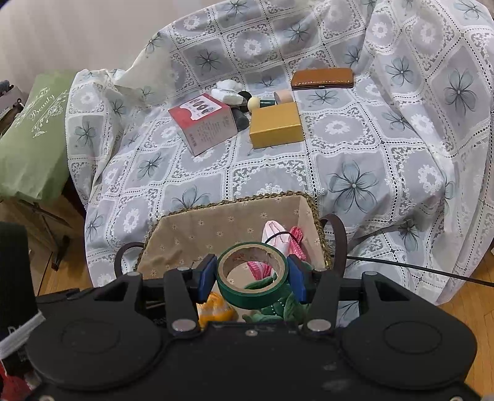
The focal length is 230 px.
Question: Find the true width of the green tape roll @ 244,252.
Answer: about 4.2 cm

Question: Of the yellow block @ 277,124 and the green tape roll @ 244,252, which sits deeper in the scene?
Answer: the yellow block

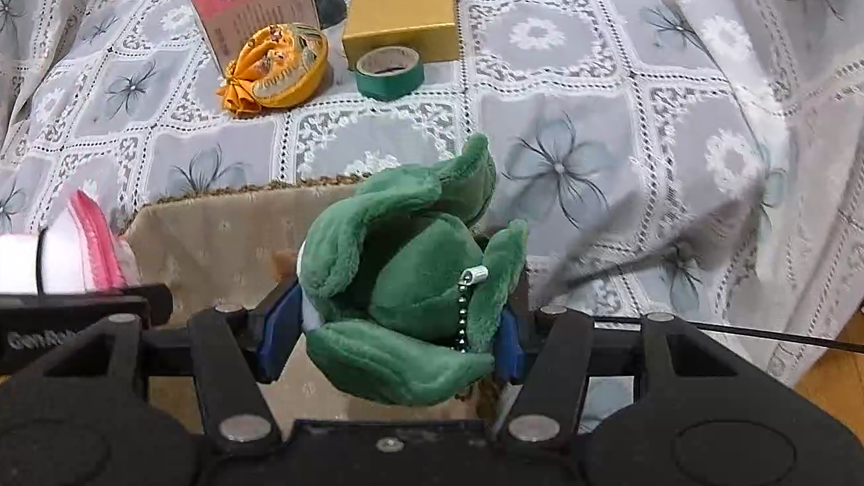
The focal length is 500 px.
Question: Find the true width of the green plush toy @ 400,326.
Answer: about 6.4 cm

